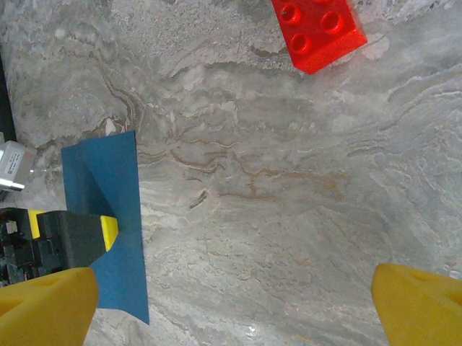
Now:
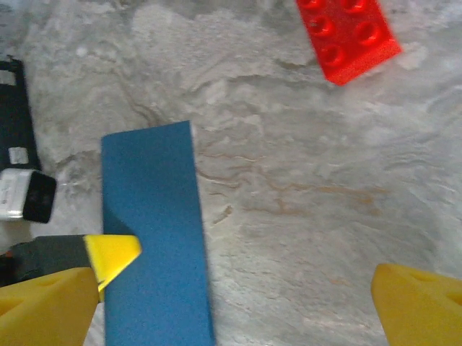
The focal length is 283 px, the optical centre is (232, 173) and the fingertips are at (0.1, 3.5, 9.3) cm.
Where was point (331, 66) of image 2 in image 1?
[299, 54]
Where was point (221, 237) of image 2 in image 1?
[197, 221]
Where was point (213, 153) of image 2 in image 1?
[190, 139]
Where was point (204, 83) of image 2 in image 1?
[182, 69]
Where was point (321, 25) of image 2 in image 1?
[291, 13]
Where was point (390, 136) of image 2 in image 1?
[354, 124]
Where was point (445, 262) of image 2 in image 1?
[399, 243]
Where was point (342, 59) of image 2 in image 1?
[309, 47]
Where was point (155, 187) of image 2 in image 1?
[134, 172]
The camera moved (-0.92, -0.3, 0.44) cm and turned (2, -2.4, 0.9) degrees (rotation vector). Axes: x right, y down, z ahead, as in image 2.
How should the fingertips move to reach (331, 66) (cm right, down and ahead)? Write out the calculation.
Match in image 1: (299, 54)
Lens distortion: small
With the camera's turn undone = (299, 54) rotated by (-2, 2.4, -0.9) degrees = (309, 63)
Shift in x = 309 - 331 = -22 px
Pixels from centre = 309 - 232 = 77 px
Depth = (focal length × move right - pixels from centre × move ahead) / shift = (283 × (-0.92) - 77 × 0.44) / (-22) = (-260.36 - 33.88) / (-22) = -294.24 / (-22) = 13.4 cm
Right of the camera = (x - centre x) × depth / focal length = (331 - 232) × 13.4 / 283 = 4.7 cm
Down from the camera = (y - centre y) × depth / focal length = (66 - 173) × 13.4 / 283 = -5.1 cm
From the fingertips = (right, down, depth) - fingertips = (4.7, -5.1, 13.4) - (0.1, 3.5, 9.3) = (4.6, -8.6, 4.1) cm
Is that point where the fingertips would close? no
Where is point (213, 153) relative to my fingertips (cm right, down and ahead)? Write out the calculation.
Match in image 1: (190, 139)
Lens distortion: small
With the camera's turn undone = (190, 139) rotated by (-2, 2.4, -0.9) degrees = (202, 150)
Shift in x = 202 - 213 = -11 px
Pixels from centre = 202 - 232 = -30 px
Depth = (focal length × move right - pixels from centre × move ahead) / shift = (283 × (-0.92) - (-30) × 0.44) / (-11) = (-260.36 - (-13.2)) / (-11) = -247.16 / (-11) = 22.5 cm
Right of the camera = (x - centre x) × depth / focal length = (213 - 232) × 22.5 / 283 = -1.5 cm
Down from the camera = (y - centre y) × depth / focal length = (153 - 173) × 22.5 / 283 = -1.6 cm
From the fingertips = (right, down, depth) - fingertips = (-1.5, -1.6, 22.5) - (0.1, 3.5, 9.3) = (-1.6, -5.1, 13.2) cm
Is that point where the fingertips would close? no
